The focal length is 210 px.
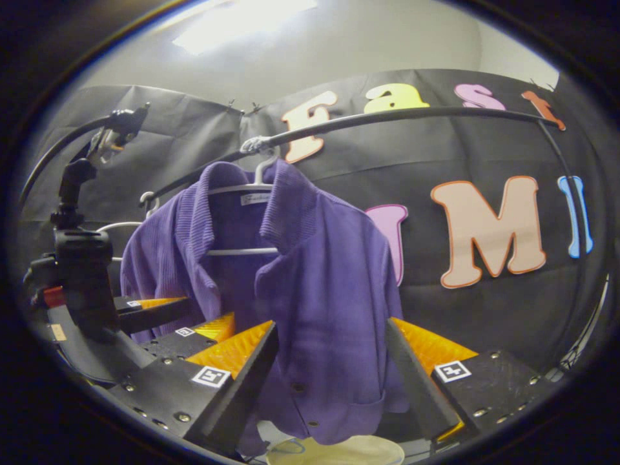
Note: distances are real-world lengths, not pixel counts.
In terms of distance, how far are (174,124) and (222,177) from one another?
0.706 m

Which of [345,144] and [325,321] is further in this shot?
[345,144]

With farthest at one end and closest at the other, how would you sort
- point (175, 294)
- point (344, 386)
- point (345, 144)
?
1. point (345, 144)
2. point (344, 386)
3. point (175, 294)

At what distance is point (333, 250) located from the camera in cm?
27.4

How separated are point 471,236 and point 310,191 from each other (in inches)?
16.53

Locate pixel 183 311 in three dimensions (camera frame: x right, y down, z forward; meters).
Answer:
(-0.152, 0.104, 0.195)

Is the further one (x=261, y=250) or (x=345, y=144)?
(x=345, y=144)

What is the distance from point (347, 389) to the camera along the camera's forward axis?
0.749 ft

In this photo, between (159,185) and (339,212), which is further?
(159,185)

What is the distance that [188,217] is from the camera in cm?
21.4

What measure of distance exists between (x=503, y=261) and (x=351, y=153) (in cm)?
57.4

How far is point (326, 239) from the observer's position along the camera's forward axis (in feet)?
0.897

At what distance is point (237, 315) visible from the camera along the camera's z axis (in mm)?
224

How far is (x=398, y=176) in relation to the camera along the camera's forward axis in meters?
0.517

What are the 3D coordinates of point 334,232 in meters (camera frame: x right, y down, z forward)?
(0.033, 0.000, 0.278)

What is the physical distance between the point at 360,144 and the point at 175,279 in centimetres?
63.2

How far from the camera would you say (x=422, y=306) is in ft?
1.435

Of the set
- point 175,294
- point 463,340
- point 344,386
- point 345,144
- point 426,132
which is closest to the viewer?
point 175,294

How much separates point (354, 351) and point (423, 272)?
1.039ft

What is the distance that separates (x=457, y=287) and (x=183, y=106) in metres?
1.255

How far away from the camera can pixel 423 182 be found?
0.480 m

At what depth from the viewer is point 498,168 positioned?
370mm

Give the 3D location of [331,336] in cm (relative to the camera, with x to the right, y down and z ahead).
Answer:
(2.7, 16.1, 24.9)
